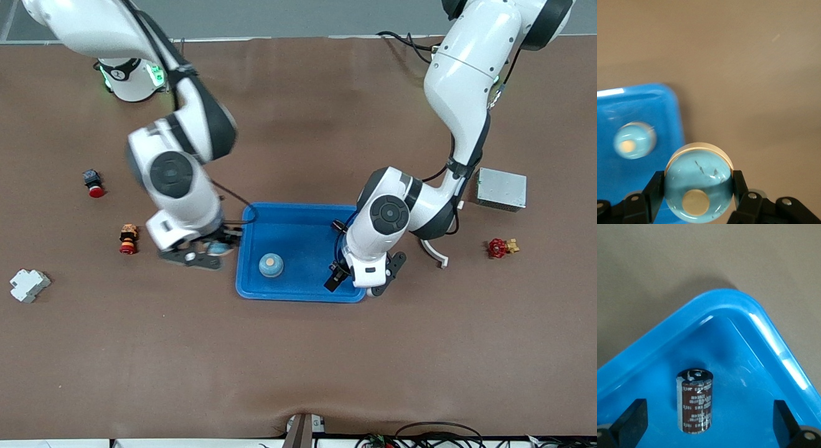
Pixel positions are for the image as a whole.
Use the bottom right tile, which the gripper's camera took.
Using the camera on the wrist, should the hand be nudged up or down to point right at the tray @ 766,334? Up
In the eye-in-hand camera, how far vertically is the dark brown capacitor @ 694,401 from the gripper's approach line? 0.007 m up
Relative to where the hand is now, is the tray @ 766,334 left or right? Right
